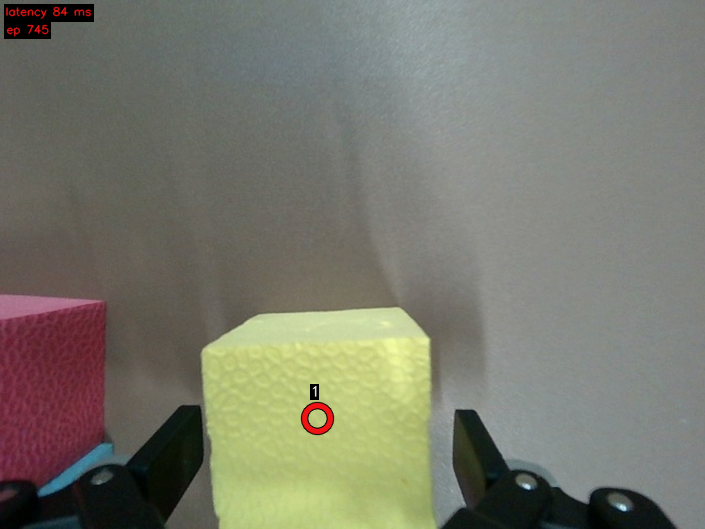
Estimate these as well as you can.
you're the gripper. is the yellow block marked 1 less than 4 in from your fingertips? Yes.
